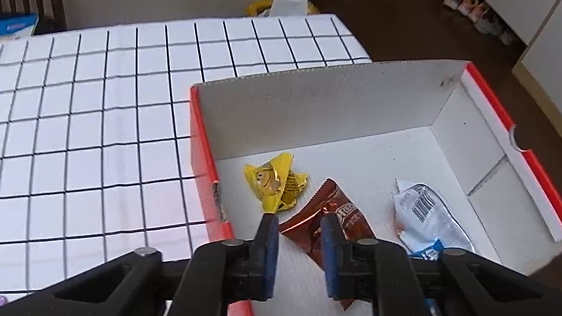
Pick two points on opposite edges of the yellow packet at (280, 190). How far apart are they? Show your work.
Real span: about 4.5 cm
Opposite edges: (270, 160), (287, 209)
Apparent span = sqrt((287 - 270)^2 + (209 - 160)^2) = 52 px
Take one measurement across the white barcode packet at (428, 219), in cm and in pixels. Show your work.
Real span: about 5.4 cm
Opposite edges: (399, 238), (448, 207)
Apparent span = sqrt((448 - 399)^2 + (238 - 207)^2) = 58 px
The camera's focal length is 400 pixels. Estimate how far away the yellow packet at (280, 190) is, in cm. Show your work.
Distance from the camera = focal length * real span / apparent span = 400 * 4.5 / 52 = 34.6 cm
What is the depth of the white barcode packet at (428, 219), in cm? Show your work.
Distance from the camera = focal length * real span / apparent span = 400 * 5.4 / 58 = 37.2 cm
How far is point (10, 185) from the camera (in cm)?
31.1
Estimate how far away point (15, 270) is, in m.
0.266
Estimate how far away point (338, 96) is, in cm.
36.3
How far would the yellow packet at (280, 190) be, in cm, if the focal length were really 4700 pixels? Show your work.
Distance from the camera = focal length * real span / apparent span = 4700 * 4.5 / 52 = 406.7 cm
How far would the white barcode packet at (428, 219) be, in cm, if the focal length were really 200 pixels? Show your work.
Distance from the camera = focal length * real span / apparent span = 200 * 5.4 / 58 = 18.6 cm
